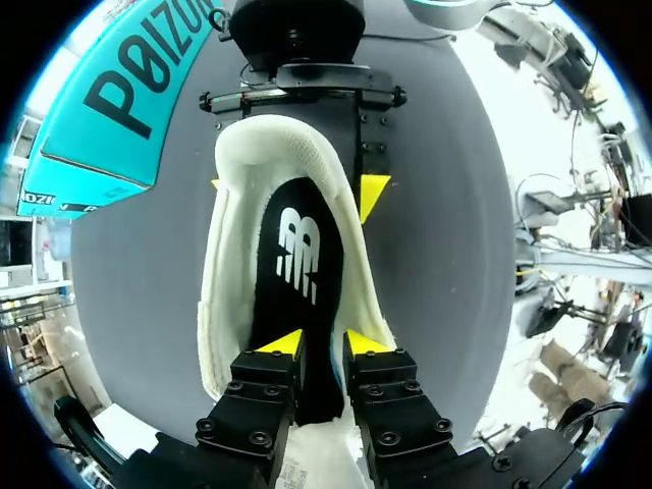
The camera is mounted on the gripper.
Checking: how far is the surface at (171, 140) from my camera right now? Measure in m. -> About 0.174 m.
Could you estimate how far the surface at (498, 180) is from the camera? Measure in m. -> About 0.175 m.
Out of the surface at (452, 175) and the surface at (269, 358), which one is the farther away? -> The surface at (452, 175).
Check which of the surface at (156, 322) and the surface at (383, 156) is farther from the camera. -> The surface at (156, 322).
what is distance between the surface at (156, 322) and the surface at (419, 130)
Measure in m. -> About 0.347 m.
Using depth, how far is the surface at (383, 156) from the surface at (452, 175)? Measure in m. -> About 0.097 m.
